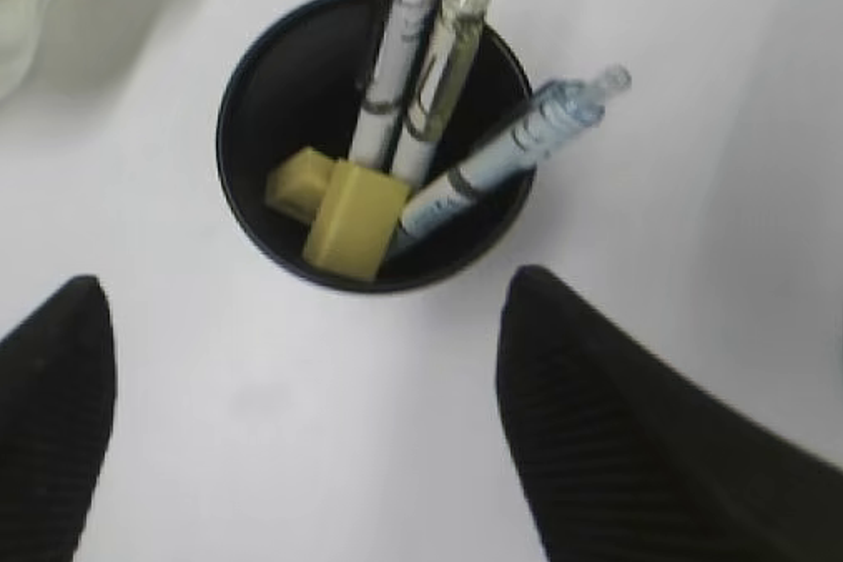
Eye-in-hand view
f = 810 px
Q: Compute the distance between the fingertips and the holder at <280, 95>. A rough figure will do.
A: 5 in.
